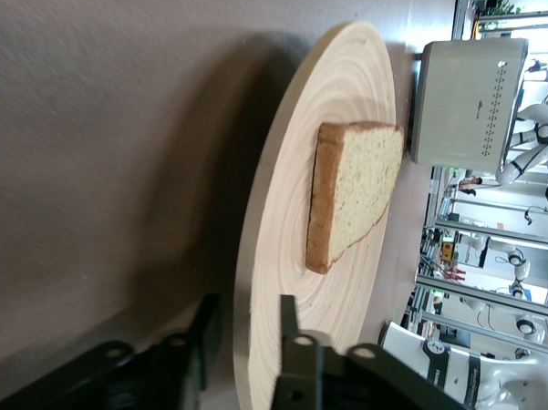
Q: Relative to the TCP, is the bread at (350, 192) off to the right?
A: yes
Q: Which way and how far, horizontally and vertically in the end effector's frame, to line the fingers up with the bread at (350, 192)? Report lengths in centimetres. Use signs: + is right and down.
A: [7.3, -5.4]
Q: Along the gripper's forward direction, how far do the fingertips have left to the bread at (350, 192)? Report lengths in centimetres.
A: 12.6
